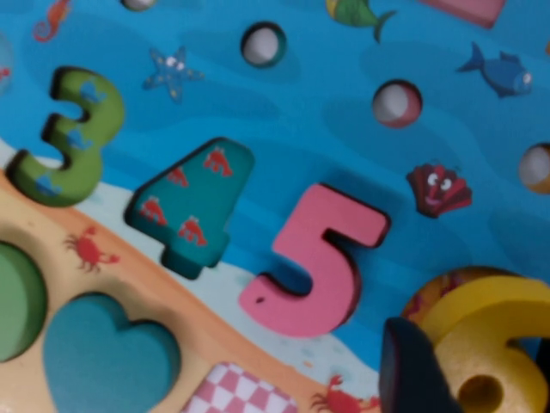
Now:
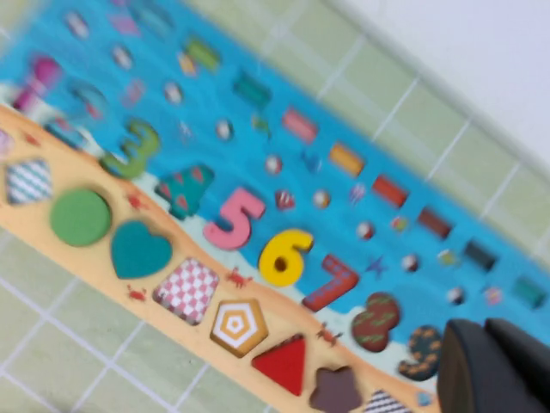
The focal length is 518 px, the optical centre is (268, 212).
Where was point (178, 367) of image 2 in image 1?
out of view
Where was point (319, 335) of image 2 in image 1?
out of view
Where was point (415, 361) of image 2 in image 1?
out of view
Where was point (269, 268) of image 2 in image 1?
hidden
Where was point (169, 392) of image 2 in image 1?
out of view
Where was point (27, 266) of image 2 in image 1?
out of view
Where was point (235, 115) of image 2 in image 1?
[283, 1]
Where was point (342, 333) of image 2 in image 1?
out of view
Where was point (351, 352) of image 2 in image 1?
out of view
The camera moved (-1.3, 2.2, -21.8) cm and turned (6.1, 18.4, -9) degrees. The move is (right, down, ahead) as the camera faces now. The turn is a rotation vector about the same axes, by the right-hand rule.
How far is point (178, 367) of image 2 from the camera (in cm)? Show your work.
In image 1: out of view, so can't triangulate
Estimated depth ≈ 33.9 cm
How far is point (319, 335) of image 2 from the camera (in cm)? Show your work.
In image 1: out of view, so can't triangulate
Estimated depth ≈ 35.5 cm
